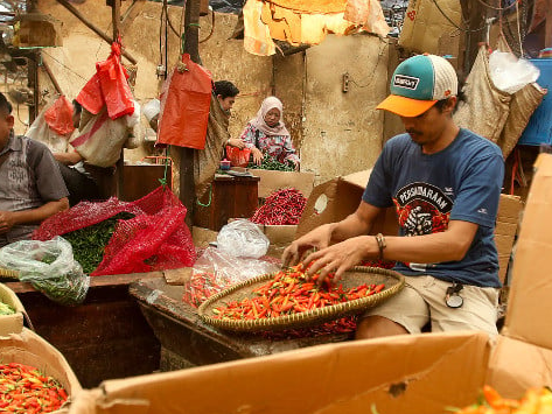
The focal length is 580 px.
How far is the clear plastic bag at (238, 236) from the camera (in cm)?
436.7
